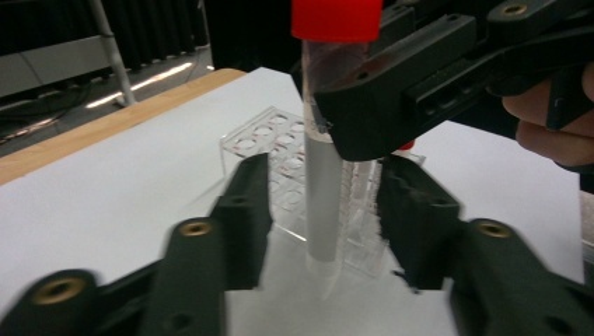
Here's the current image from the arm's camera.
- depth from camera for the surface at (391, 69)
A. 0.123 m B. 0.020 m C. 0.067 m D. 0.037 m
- C
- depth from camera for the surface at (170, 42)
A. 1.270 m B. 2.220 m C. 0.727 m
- B
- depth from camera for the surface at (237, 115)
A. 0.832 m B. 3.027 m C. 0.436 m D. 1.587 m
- C
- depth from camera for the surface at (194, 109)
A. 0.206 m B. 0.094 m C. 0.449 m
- C
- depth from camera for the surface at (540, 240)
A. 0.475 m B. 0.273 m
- B
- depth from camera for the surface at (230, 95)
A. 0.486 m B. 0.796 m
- A
